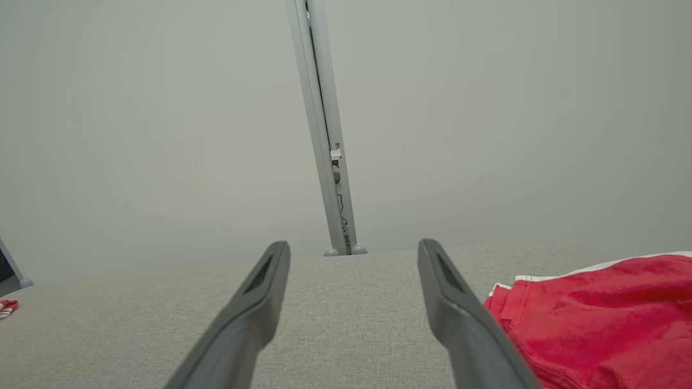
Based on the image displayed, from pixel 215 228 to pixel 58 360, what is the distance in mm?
483

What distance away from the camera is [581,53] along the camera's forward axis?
594 millimetres

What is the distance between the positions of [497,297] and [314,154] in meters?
0.505

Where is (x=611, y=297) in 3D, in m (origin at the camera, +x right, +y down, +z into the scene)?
(0.219, 0.085, 0.254)

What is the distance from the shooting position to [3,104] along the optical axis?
28.89 inches

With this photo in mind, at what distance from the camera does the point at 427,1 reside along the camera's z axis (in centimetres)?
60.9

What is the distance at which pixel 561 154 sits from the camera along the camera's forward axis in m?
0.663

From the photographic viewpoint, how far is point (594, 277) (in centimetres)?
28.8

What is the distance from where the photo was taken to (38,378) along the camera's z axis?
0.312 meters

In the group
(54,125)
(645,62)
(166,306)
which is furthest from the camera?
(54,125)

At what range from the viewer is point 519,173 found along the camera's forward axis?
27.23 inches

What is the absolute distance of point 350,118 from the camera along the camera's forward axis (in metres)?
0.704

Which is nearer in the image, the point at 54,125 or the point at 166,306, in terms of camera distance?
the point at 166,306

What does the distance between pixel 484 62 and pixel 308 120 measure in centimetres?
38.3

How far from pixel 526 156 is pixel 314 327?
0.588m

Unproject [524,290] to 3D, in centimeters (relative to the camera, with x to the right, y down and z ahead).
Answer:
(18.4, 9.9, 32.3)

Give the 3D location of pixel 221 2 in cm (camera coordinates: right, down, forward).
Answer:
(-25.5, -39.4, 64.4)

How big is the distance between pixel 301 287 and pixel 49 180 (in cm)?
81.4

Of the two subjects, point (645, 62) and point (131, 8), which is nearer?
point (645, 62)

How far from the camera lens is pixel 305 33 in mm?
654

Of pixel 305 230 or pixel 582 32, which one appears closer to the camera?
pixel 582 32

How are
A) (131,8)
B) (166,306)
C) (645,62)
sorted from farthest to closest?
1. (131,8)
2. (645,62)
3. (166,306)

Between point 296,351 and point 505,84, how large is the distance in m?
0.623
